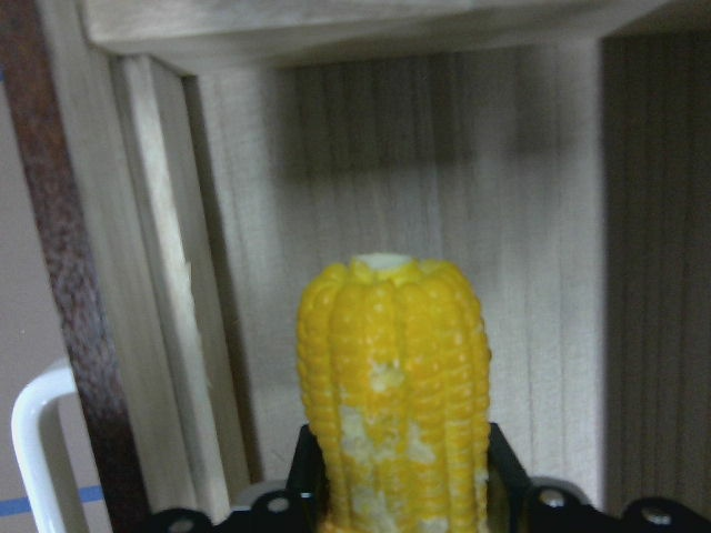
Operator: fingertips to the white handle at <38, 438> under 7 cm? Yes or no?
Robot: no
